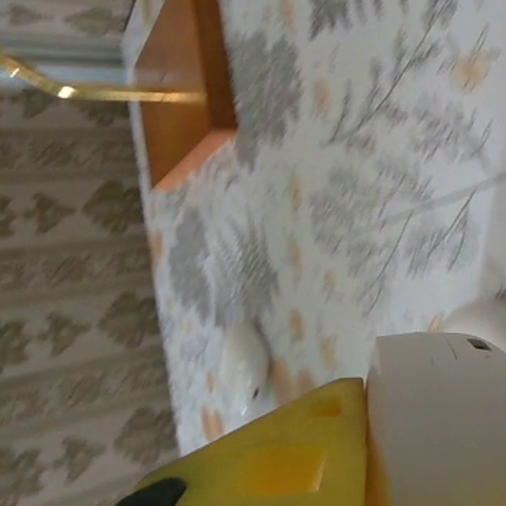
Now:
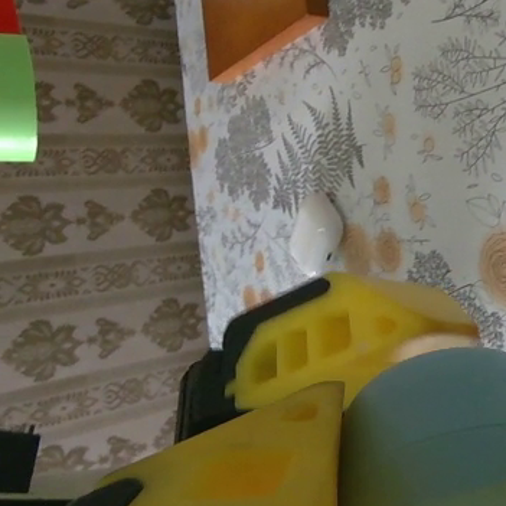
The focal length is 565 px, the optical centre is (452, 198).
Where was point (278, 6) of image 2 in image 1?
[191, 119]
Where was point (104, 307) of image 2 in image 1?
[71, 426]
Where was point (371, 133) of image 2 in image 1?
[282, 260]
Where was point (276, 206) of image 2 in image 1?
[217, 325]
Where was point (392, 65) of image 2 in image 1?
[292, 188]
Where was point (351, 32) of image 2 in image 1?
[256, 147]
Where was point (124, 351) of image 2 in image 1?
[94, 470]
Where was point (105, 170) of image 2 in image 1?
[69, 280]
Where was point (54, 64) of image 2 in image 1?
[11, 176]
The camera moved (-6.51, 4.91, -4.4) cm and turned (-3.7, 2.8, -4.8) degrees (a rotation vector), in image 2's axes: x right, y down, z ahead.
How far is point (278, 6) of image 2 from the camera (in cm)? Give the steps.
Match in image 1: (191, 119)
Lens distortion: small
Corrected for the turn = (191, 119) rotated by (3.7, -2.8, 4.8) degrees = (163, 55)
Shift in x = 163 - 278 = -115 px
Pixels from centre = 163 - 452 = -289 px
Depth = (focal length * move right - pixels from centre * move ahead) / shift = (565 * (-6.51) - (-289) * (-4.4)) / (-115) = (-3678.15 - 1271.6) / (-115) = -4949.75 / (-115) = 43.0 cm
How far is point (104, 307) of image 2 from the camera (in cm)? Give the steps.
Match in image 1: (71, 426)
Lens distortion: too large to triangulate
Estimated depth: about 67.1 cm
